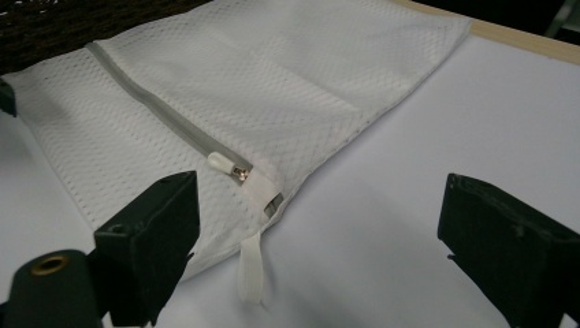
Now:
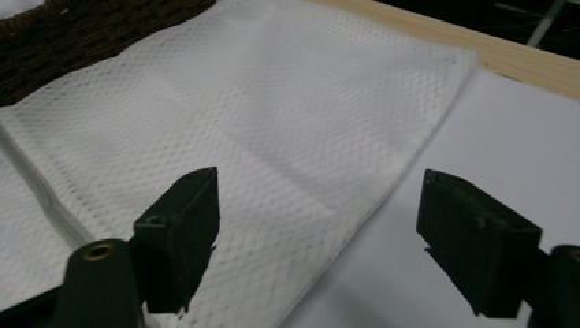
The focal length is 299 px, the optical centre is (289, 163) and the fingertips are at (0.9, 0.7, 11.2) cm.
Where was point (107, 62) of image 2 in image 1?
[176, 17]
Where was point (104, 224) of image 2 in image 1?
[189, 107]
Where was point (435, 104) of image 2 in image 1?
[436, 51]
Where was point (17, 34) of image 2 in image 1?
out of view
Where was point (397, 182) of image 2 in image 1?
[406, 95]
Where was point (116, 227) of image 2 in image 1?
[199, 108]
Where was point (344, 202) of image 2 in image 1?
[367, 105]
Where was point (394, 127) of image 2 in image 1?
[404, 64]
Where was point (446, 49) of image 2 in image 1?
[446, 20]
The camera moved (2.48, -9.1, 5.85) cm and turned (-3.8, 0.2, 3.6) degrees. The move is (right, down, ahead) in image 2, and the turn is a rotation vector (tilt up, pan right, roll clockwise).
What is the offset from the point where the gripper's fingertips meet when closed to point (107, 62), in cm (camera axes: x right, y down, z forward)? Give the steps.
Same point in image 1: (176, 17)
Lens distortion: small
With the camera's turn undone = (176, 17) rotated by (3.8, -0.2, -3.6) degrees = (161, -1)
Shift in y = -1 − 62 = -63 px
Pixels from centre = -1 − 163 = -164 px
Depth = (focal length × move down − pixels from centre × move ahead) / shift = (299 × (-9.1) − (-164) × 5.85) / (-63) = (-2720.9 − (-959.4)) / (-63) = -1761.5 / (-63) = 28.0 cm
Right of the camera ≈ -17.3 cm
Down from the camera ≈ -9.6 cm
Offset = (right, down, depth) − fingertips = (-17.3, -9.6, 28.0) − (0.9, 0.7, 11.2) = (-18.2, -10.3, 16.8) cm
Between the fingers? no
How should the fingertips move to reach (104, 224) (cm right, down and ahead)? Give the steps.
Same point in image 1: (189, 107)
Lens distortion: small
With the camera's turn undone = (189, 107) rotated by (3.8, -0.2, -3.6) degrees = (182, 93)
Shift in y = 93 − 224 = -131 px
Pixels from centre = 93 − 163 = -70 px
Depth = (focal length × move down − pixels from centre × move ahead) / shift = (299 × (-9.1) − (-70) × 5.85) / (-131) = (-2720.9 − (-409.5)) / (-131) = -2311.4 / (-131) = 17.6 cm
Right of the camera = (x − centre x) × depth / focal length = (104 − 289) × 17.6 / 299 = -10.9 cm
Down from the camera = (y − centre y) × depth / focal length = (224 − 163) × 17.6 / 299 = 3.6 cm
Offset = (right, down, depth) − fingertips = (-10.9, 3.6, 17.6) − (0.9, 0.7, 11.2) = (-11.8, 2.9, 6.4) cm
Between the fingers? no
